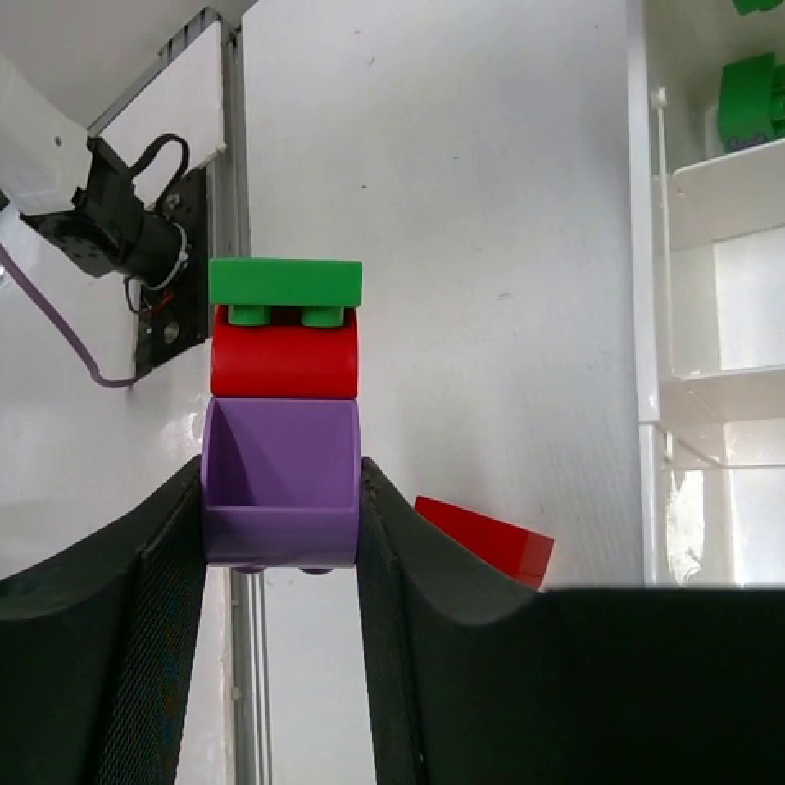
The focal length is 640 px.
> Please give distance of the green brick at (240, 281) from the green lego at (757, 95). I need it in centimeters. A rough figure will do. Reply in plain English.
The distance is about 28 cm.
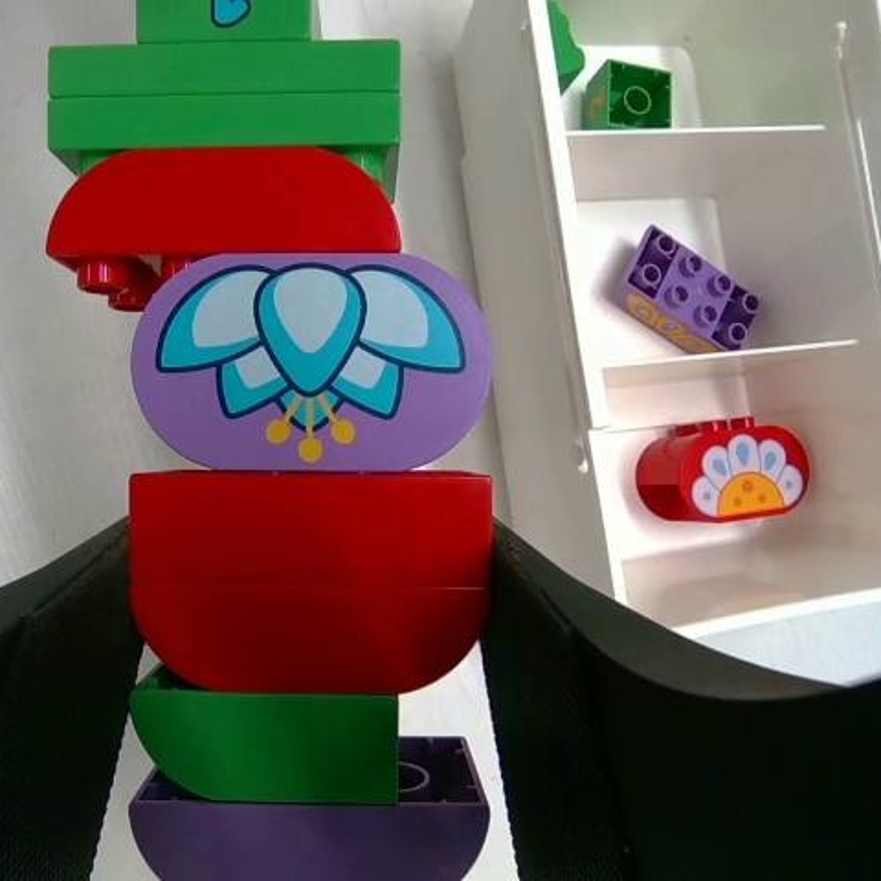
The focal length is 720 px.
> Please give distance of the white tray at (786, 175) from the purple brick at (676, 292). I need it in centimeters. A rough figure will do. Reply in plain English.
The distance is about 7 cm.
